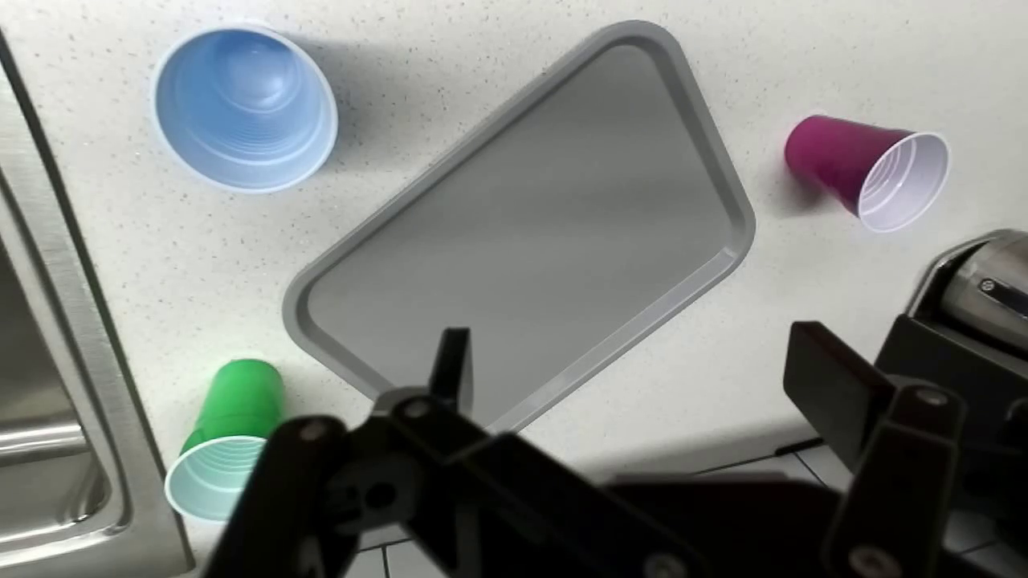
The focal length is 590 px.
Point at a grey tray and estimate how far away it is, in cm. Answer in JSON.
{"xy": [573, 225], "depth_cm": 55.7}
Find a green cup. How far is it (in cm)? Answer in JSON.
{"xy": [241, 414], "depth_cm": 45.2}
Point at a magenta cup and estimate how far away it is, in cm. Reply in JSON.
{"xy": [894, 175], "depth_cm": 54.6}
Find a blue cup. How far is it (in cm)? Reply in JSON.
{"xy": [244, 101], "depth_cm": 41.8}
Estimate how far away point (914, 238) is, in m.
0.724
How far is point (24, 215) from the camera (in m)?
0.414
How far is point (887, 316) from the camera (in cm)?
78.8
